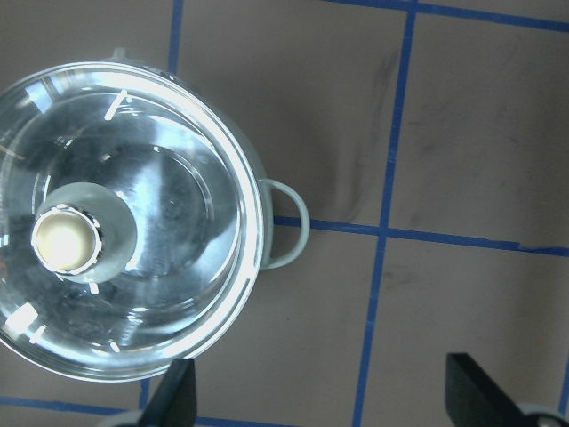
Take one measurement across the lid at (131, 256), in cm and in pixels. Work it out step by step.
Physical size ≈ 23.9 cm
Edges: (131, 67), (131, 379)
Size in the image = 379 - 67 = 312 px
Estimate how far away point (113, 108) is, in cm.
33.9
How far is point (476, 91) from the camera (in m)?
0.437
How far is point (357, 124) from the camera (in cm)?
43.7
